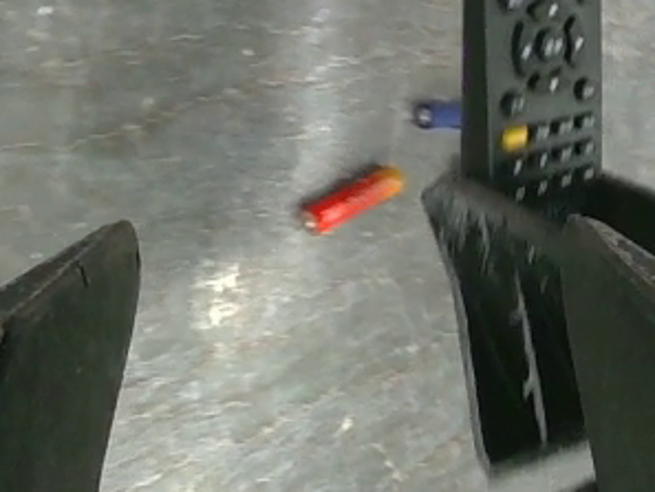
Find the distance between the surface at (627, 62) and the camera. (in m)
The depth is 0.427 meters.
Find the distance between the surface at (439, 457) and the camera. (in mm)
Approximately 383 millimeters.
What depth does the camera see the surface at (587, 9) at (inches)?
It's roughly 9.3 inches from the lens.
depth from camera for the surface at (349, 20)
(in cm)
Close to 30.6 centimeters.
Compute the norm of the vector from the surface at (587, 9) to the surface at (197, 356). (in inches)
Somewhere around 6.5 inches.
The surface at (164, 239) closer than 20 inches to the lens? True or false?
True
